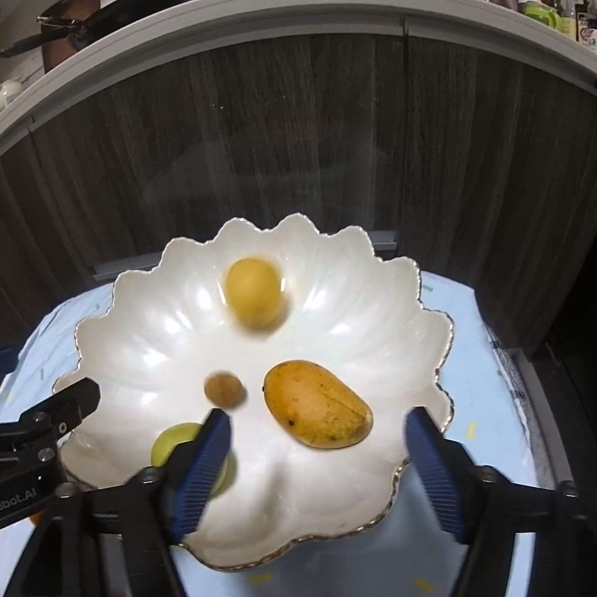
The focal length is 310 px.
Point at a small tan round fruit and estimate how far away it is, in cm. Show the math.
Pixel: (225, 391)
Endpoints: (213, 374), (235, 407)
Apparent size = sqrt((235 - 213)**2 + (407 - 374)**2) = 40 px
Real size ~ 2.9 cm
Depth = focal length * real size / apparent size = 310 * 2.9 / 40 = 22.5 cm
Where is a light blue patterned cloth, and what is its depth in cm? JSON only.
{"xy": [387, 582], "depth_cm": 13.6}
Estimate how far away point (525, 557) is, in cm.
12.2
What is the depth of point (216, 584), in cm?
13.9
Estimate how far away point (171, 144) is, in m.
0.348
